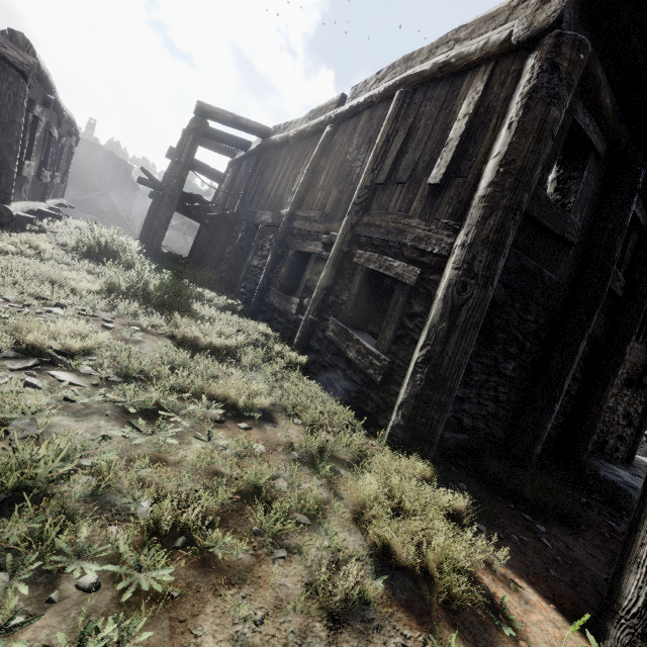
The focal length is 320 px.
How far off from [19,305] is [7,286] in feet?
2.08

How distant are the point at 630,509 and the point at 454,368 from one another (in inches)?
148

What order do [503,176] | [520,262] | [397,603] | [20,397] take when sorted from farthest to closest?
[520,262] > [503,176] > [20,397] > [397,603]

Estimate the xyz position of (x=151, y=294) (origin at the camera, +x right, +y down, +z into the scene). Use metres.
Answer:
(-2.91, -0.49, 5.45)

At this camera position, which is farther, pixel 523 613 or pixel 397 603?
pixel 523 613

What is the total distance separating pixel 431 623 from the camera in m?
1.71

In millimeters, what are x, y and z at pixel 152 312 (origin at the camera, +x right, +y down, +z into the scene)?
(-2717, -168, 5129)

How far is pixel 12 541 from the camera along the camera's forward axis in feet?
4.26

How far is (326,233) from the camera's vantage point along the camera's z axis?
6113mm

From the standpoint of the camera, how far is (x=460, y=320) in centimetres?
330

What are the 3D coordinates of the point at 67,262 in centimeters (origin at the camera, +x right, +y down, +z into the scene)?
(-479, -114, 604)

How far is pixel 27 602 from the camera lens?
1169mm

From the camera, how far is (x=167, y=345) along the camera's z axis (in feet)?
12.8

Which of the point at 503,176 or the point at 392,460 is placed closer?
the point at 392,460

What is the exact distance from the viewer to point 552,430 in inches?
229

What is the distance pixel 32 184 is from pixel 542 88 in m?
10.5

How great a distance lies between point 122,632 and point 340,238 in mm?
5054

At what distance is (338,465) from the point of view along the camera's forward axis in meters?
2.86

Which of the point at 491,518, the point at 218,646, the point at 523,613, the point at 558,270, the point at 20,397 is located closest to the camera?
the point at 218,646

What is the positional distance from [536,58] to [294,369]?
4.63 m

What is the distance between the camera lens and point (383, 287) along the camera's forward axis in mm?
16625

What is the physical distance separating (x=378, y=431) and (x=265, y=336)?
300 centimetres

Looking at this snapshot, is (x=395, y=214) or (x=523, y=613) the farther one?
(x=395, y=214)
